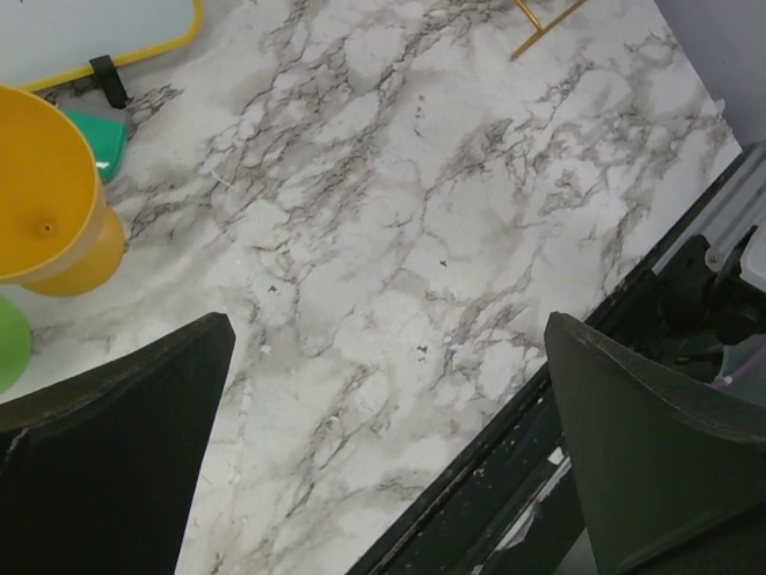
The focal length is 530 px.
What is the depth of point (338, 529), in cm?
41.2
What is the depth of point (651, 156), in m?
0.615
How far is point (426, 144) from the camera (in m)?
0.494
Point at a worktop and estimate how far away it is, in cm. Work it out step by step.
Pixel: (423, 198)
Opposite edges: (177, 56), (523, 383)
Apparent size = sqrt((523 - 177)^2 + (383 - 56)^2) = 476 px
Physical size ≈ 40.9 cm
Depth = focal length * physical size / apparent size = 530 * 40.9 / 476 = 45.5 cm
